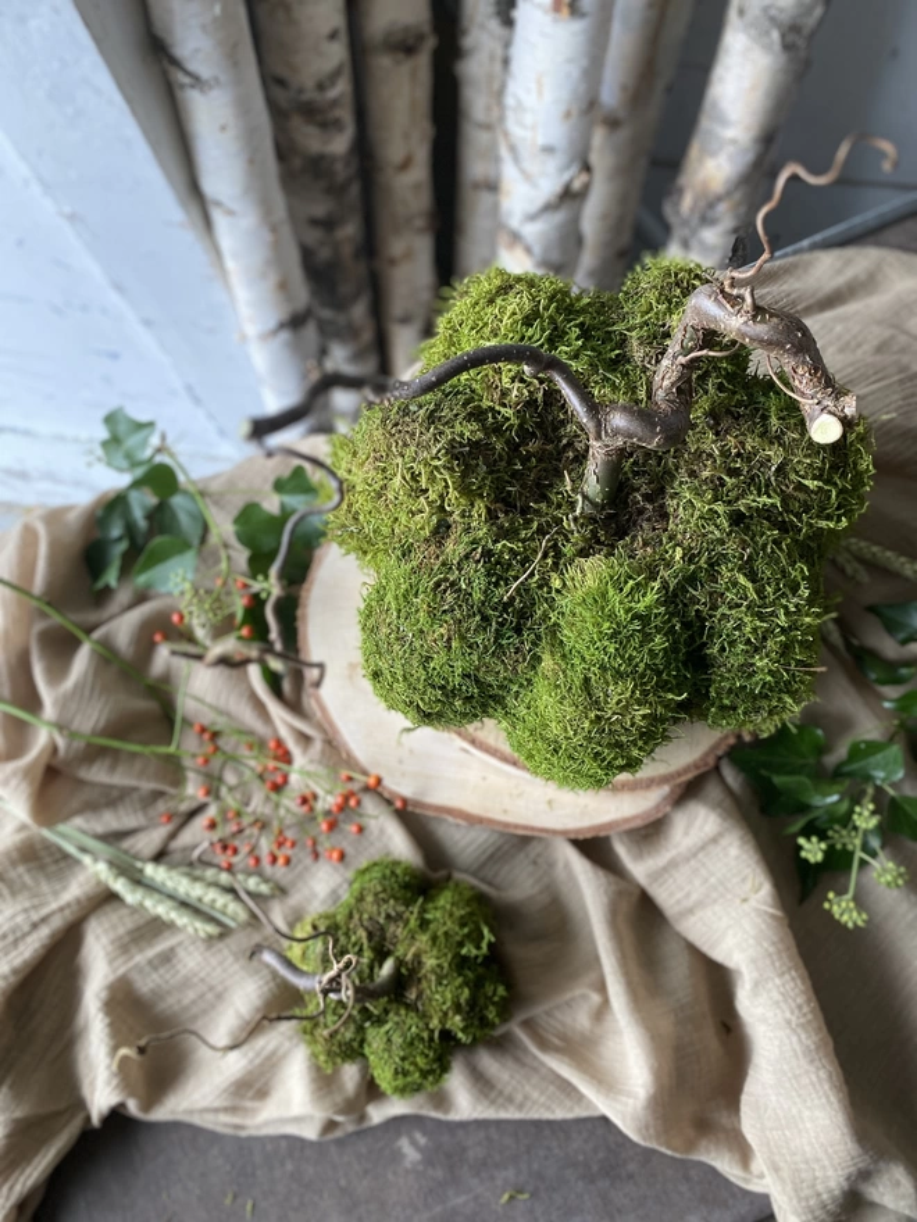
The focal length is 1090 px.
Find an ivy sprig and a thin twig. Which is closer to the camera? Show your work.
Ivy sprig: pixel (145, 513), depth ≈ 69.7 cm
Thin twig: pixel (288, 543), depth ≈ 58.7 cm
Compare the depths: 58.7 < 69.7
Closer: thin twig
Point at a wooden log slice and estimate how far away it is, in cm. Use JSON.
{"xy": [466, 753], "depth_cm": 58.0}
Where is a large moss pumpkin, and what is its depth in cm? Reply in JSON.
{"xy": [606, 572], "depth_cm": 45.1}
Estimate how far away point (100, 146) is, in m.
0.65
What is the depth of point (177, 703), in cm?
67.1
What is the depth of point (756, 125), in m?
0.74
